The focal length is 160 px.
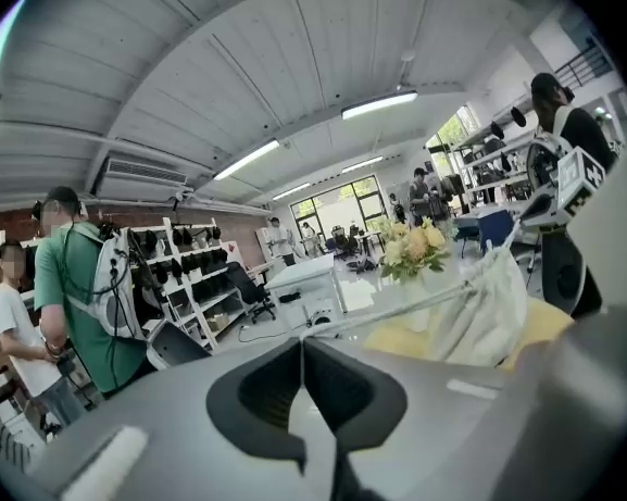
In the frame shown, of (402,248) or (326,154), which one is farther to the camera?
(326,154)

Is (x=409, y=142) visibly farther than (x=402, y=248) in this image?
Yes

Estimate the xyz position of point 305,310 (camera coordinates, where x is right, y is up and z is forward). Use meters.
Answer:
(-0.103, -0.850, 2.230)

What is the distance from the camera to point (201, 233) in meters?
2.558

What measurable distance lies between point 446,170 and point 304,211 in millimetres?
5627

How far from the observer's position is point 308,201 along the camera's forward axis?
511.7cm

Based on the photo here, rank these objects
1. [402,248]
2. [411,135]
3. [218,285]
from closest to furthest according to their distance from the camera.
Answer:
[402,248] < [218,285] < [411,135]

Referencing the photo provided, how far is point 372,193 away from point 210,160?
177.96 inches

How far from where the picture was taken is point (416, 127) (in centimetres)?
351.1

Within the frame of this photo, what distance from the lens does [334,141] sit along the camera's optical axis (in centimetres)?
347.7

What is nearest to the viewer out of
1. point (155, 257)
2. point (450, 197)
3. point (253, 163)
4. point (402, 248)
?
point (402, 248)

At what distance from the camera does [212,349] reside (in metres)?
1.993

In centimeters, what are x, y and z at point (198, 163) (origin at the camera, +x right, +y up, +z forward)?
(-202.6, 158.2, 233.7)

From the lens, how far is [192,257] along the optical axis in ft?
7.119

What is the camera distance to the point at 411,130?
369.6cm

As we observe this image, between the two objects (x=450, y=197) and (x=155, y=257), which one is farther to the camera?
(x=450, y=197)

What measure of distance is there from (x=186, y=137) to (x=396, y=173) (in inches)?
221.34

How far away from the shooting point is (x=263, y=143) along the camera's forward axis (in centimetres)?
214.8

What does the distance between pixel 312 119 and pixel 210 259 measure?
116.40 inches

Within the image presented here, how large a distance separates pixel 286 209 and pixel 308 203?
71.5cm

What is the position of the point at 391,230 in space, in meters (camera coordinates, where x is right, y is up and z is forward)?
(0.215, 0.054, 0.428)

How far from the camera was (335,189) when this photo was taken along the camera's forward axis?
5.021 meters

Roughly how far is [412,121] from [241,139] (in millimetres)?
3969
